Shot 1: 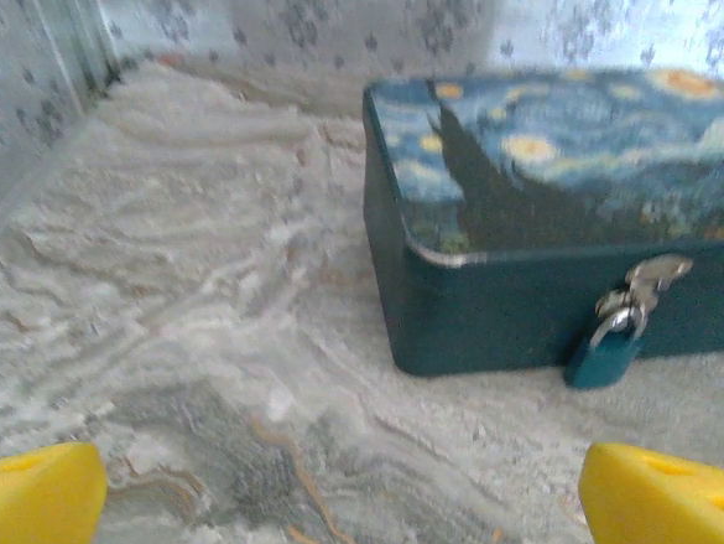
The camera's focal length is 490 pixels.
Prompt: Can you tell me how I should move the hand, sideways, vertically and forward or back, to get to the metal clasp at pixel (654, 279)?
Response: Right by 4.4 inches, up by 0.0 inches, forward by 3.5 inches

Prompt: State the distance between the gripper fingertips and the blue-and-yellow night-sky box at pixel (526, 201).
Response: 5.0 inches

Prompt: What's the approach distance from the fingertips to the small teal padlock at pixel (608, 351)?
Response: 3.8 inches

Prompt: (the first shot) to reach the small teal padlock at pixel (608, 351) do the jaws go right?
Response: Yes

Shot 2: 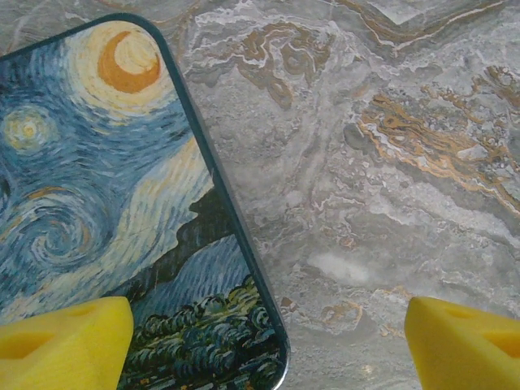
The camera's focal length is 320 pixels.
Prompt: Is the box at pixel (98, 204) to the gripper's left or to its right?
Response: Left

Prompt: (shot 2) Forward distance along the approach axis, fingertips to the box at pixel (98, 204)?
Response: 0.7 inches

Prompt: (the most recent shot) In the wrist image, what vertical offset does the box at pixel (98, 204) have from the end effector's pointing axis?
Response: Up by 1.1 inches

